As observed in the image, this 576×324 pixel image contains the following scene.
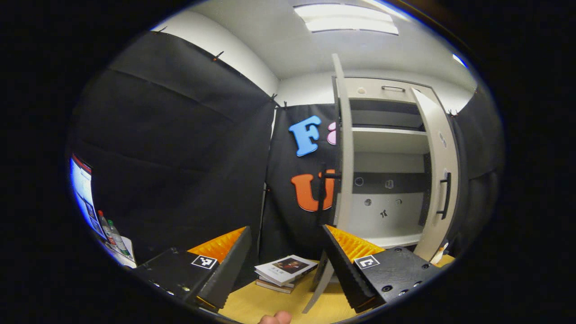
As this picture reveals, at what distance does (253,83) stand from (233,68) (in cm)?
22.5

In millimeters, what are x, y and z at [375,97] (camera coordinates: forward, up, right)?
(424, 291, 342)

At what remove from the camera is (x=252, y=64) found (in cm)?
151.5

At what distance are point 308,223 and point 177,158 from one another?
83.6 cm

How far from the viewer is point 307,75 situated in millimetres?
2013

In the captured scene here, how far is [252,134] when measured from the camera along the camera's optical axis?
92.8 centimetres

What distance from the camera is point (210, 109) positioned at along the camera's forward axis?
24.18 inches

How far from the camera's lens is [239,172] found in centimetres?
81.6

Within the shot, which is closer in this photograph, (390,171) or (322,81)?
(390,171)

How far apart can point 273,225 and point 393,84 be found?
114.6 cm

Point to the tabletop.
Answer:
(252, 306)

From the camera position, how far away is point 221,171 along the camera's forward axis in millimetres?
704

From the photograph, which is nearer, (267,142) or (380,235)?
(380,235)

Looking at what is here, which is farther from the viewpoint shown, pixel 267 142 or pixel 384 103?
pixel 267 142

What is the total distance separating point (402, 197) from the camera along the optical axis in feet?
1.73

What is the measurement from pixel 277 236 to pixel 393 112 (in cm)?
106.8

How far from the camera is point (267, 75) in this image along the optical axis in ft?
6.14

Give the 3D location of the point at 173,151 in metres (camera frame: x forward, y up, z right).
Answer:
(0.465, 0.061, -0.478)
